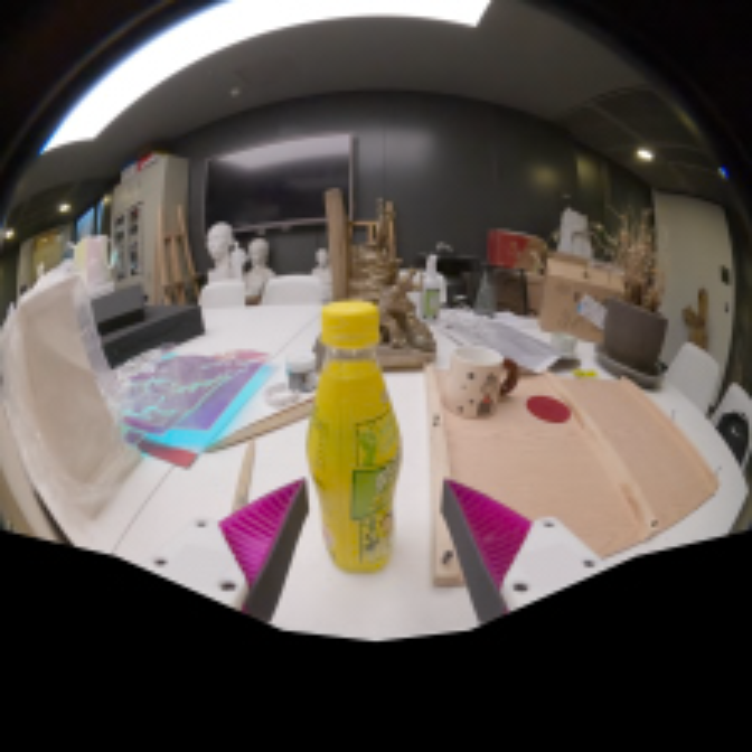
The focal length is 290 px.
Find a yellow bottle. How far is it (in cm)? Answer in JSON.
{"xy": [354, 431], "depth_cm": 15.7}
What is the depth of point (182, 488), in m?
0.29
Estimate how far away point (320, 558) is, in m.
0.23
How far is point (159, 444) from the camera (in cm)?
35.0
